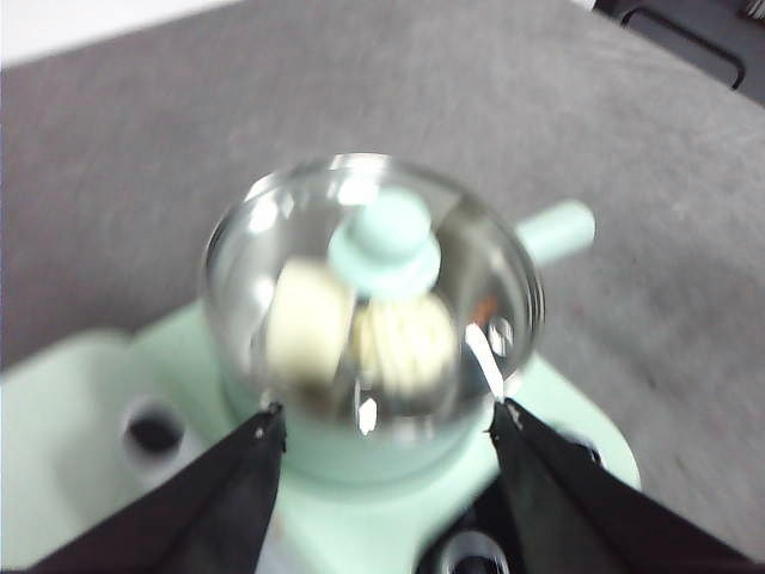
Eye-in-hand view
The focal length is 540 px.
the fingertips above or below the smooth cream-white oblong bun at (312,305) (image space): Below
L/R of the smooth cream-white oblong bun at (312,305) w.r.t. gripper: Left
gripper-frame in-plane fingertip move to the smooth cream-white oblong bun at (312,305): 3.9 centimeters left and 2.9 centimeters down
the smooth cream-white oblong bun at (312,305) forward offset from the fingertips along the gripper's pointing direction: 13.1 centimeters
